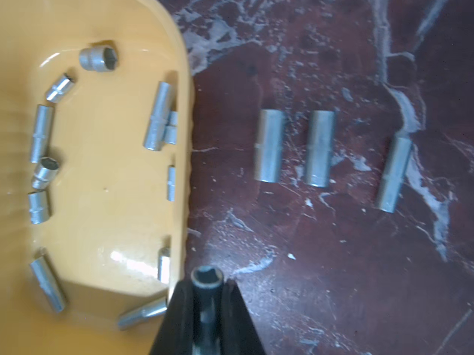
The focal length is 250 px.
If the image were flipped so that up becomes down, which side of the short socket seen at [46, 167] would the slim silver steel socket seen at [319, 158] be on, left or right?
right
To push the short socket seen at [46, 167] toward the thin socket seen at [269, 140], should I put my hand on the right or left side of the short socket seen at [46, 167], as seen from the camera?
left
